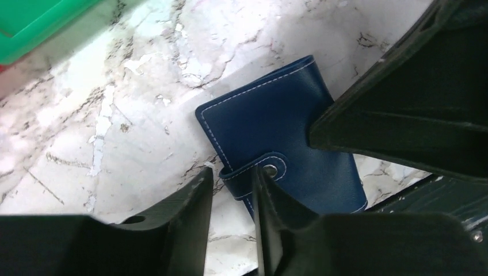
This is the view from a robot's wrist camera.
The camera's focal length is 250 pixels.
How long is a straight line from the fingertips to the holder at pixel 277,129?

The holder at pixel 277,129 sits 3.6 cm from the gripper's fingertips.

